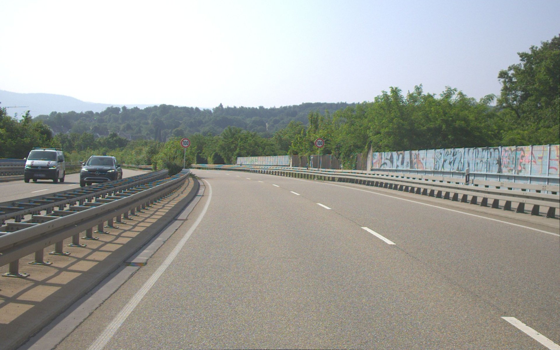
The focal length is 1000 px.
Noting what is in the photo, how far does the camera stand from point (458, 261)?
15.0m

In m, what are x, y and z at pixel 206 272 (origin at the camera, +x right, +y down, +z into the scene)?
(-0.94, 1.33, 13.18)

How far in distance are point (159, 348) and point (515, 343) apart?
296 centimetres

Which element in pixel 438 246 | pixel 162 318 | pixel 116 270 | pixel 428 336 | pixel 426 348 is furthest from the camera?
pixel 438 246

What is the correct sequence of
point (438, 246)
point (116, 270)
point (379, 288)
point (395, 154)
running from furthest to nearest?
point (395, 154)
point (438, 246)
point (116, 270)
point (379, 288)

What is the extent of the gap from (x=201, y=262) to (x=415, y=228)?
8378 mm

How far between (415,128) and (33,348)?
57.6m

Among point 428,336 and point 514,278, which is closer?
point 428,336

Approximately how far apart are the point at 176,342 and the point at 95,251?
6897mm

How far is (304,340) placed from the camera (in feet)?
27.8

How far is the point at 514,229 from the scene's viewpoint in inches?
852

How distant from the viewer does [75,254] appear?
14110 mm

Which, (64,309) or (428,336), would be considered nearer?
(428,336)

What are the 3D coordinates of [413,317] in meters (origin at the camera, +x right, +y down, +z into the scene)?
(1.32, 1.42, 9.76)

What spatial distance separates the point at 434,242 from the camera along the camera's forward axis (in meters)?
18.3

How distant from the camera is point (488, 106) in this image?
235 ft

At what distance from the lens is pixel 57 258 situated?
13.6m

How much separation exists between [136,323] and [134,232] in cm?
952

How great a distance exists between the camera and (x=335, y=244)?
691 inches

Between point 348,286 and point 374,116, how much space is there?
65858 mm

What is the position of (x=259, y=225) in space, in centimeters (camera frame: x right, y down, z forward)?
(-42, 119, 2237)

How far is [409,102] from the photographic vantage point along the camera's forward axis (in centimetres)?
6504

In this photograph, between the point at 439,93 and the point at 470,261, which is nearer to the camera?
the point at 470,261
